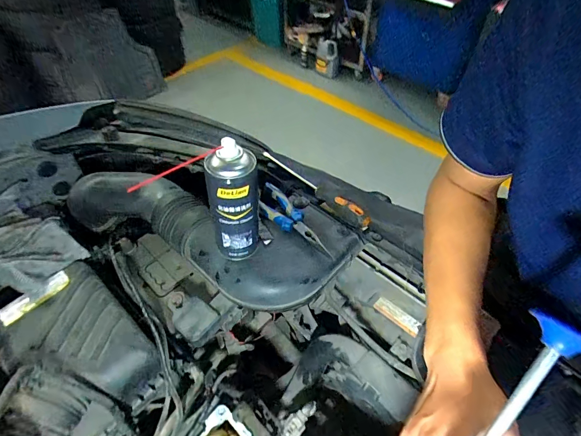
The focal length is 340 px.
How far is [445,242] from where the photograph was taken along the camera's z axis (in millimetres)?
405

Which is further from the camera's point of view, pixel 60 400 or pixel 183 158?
pixel 183 158

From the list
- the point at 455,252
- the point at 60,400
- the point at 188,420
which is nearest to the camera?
the point at 455,252

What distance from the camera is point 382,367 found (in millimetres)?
485

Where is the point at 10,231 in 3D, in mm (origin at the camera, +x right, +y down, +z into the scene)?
(-465, 22, 562)

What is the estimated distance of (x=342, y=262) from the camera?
0.535 m

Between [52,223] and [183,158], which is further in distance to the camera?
[183,158]

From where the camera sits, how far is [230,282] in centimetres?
49.7

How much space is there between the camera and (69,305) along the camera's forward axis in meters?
0.511

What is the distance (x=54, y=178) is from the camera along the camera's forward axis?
0.659 m

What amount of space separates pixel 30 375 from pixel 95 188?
316mm

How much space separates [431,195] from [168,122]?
1.719ft

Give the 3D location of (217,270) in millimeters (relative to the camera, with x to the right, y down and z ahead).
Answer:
(-110, 78, 508)

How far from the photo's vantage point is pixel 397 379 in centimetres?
47.4

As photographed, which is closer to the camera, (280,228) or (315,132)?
(280,228)

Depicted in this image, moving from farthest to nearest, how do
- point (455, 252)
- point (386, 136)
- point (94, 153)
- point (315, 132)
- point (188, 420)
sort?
1. point (386, 136)
2. point (315, 132)
3. point (94, 153)
4. point (188, 420)
5. point (455, 252)

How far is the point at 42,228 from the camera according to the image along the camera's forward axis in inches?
22.93

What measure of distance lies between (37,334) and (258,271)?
33.0 centimetres

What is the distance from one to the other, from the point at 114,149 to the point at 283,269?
1.407ft

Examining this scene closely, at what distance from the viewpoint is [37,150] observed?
2.056 ft

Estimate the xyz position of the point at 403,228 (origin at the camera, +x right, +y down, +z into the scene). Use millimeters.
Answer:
(199, 19, 596)

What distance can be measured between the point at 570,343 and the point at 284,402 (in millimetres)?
500

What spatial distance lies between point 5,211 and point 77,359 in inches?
12.02
